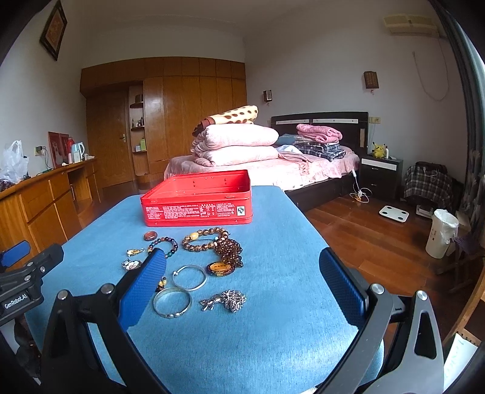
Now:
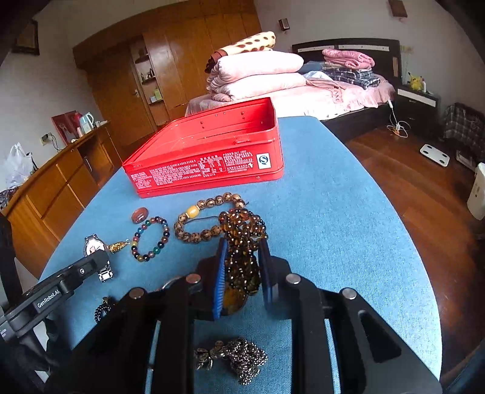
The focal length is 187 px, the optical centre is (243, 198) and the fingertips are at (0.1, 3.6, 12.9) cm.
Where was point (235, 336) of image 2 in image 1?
[226, 292]
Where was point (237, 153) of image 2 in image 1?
[225, 204]
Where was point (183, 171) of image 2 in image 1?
[187, 211]
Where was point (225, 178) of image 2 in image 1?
[214, 219]
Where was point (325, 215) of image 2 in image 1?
[276, 239]
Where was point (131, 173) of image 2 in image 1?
[146, 206]
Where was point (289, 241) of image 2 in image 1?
[255, 250]
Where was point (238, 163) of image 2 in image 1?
[224, 210]
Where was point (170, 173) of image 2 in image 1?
[178, 211]
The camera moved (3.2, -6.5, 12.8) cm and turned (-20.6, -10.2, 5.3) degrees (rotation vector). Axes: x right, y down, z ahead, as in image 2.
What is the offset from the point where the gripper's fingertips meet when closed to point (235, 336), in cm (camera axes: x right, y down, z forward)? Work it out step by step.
In image 1: (226, 292)
Lens distortion: too large to triangulate
Depth by eye ≈ 10.5 cm
Right of the camera ≈ -0.5 cm
Down from the camera ≈ 9.8 cm
Offset = (right, down, depth) − fingertips = (-0.5, 9.8, 10.5) − (0.1, 3.6, 12.9) = (-0.6, 6.2, -2.4) cm
Between the fingers? no
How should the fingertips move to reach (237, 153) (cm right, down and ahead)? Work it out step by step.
In image 1: (225, 204)
Lens distortion: small
With the camera's turn undone = (225, 204) rotated by (20.6, 10.2, -5.3) degrees = (256, 135)
Shift in x = 256 − 237 = 19 px
Pixels from centre = 256 − 243 = 13 px
Depth = (focal length × move right − pixels from centre × move ahead) ÷ shift = (187 × 3.2 − 13 × 12.8) ÷ 19 = (598.4 − 166.4) ÷ 19 = 432 ÷ 19 = 22.7 cm
Right of the camera ≈ -0.6 cm
Down from the camera ≈ -5.6 cm
Offset = (right, down, depth) − fingertips = (-0.6, -5.6, 22.7) − (0.1, 3.6, 12.9) = (-0.7, -9.2, 9.8) cm
Between the fingers? no
